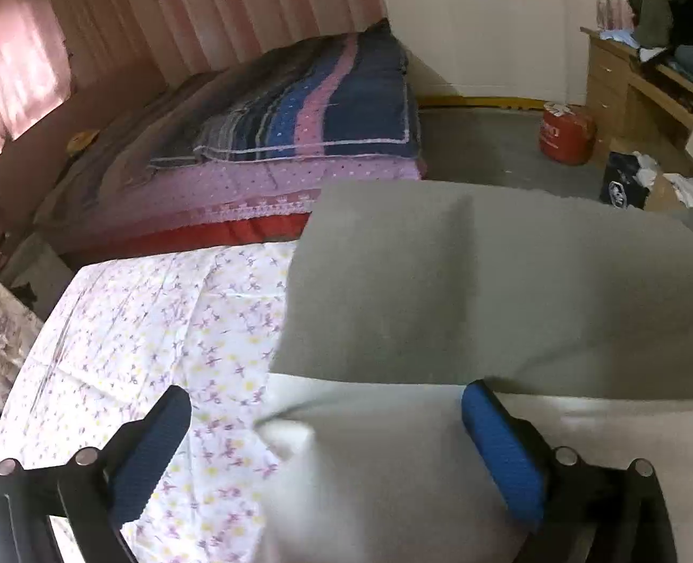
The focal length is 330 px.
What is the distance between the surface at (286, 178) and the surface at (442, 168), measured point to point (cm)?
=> 82.7 cm
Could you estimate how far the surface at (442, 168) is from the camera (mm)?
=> 1448 mm
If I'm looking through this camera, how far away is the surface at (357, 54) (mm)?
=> 1357 mm
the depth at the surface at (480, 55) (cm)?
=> 161.3 cm
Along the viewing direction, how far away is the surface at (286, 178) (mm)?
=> 963 mm
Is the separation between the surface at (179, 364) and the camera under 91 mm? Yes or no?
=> no
